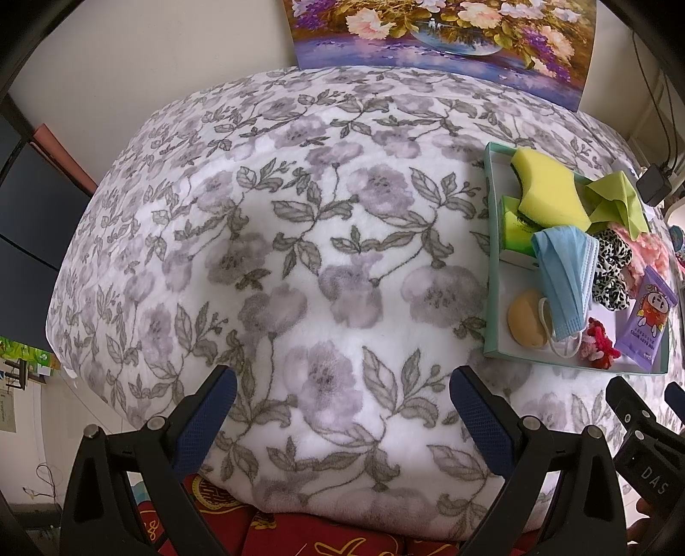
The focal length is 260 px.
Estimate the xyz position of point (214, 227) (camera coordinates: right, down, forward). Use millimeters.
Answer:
(-149, -79, 277)

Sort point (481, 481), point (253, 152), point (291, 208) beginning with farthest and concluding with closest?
point (253, 152)
point (291, 208)
point (481, 481)

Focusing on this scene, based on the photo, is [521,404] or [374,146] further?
[374,146]

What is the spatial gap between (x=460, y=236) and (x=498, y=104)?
0.300 m

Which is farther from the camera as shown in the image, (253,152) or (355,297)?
(253,152)

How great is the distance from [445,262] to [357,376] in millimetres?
126

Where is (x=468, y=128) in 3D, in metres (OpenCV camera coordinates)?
(0.173, -0.226, 0.275)

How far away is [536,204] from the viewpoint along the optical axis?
0.171m

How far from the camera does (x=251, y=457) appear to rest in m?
0.189

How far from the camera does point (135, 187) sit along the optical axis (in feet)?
1.169

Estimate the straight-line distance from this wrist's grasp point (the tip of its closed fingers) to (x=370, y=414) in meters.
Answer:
0.089

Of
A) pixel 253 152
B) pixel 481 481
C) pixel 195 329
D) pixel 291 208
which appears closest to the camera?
pixel 481 481

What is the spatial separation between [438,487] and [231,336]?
228mm

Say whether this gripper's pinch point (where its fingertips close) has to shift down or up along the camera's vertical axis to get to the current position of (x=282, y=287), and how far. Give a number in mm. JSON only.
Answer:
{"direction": "up", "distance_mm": 41}

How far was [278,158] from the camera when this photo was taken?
0.298 m

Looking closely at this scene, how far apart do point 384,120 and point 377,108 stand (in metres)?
0.031

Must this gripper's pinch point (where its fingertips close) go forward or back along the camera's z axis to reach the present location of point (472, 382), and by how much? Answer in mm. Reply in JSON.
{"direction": "back", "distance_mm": 41}

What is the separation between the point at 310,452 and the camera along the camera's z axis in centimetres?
18.7

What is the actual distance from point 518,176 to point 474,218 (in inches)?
2.94

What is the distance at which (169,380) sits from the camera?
0.226 m

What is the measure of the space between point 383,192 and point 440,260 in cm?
9.4

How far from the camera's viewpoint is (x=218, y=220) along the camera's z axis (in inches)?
11.00

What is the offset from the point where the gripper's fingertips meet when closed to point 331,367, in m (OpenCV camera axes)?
(-0.008, 0.025, 0.078)

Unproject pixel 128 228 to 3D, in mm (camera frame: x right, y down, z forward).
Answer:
(-347, -107, 316)

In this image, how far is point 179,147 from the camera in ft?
1.201

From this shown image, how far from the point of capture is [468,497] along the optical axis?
0.496ft

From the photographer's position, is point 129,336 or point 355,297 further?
point 129,336
